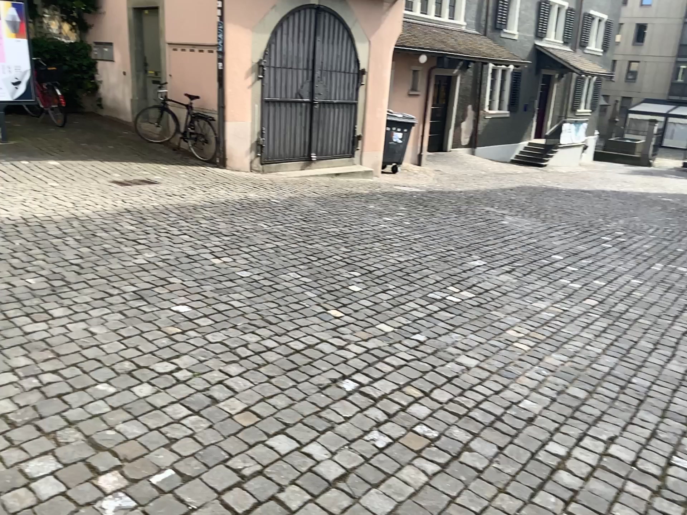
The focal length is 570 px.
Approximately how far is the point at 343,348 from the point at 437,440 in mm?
894

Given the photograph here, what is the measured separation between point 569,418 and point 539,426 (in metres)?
0.21

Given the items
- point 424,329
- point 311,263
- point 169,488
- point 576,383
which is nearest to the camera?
point 169,488

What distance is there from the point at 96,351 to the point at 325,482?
138 cm

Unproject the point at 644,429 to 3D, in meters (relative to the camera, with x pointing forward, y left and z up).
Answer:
(2.71, -1.46, -0.81)

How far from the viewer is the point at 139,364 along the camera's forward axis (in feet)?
8.84

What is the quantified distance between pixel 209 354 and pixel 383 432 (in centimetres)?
100

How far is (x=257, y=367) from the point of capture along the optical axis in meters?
2.81

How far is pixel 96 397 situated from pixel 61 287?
134 cm

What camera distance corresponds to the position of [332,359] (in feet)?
9.86

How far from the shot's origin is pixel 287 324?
339 centimetres

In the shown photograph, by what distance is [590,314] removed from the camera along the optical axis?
4.31 m

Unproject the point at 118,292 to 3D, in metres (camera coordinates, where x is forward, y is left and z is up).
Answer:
(3.53, 1.36, -0.21)

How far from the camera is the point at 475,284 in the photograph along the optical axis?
469cm

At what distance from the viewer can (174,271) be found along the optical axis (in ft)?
13.3

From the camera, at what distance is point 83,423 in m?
2.22

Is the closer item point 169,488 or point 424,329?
point 169,488

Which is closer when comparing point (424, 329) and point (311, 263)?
point (424, 329)

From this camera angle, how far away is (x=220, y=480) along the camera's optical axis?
2.00 metres

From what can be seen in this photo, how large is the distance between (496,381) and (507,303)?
143 cm

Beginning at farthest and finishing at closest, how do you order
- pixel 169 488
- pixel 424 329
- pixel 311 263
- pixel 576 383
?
pixel 311 263
pixel 424 329
pixel 576 383
pixel 169 488

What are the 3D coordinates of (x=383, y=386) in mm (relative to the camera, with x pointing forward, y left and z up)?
(2777, -223, -626)

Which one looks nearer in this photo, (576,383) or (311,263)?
(576,383)
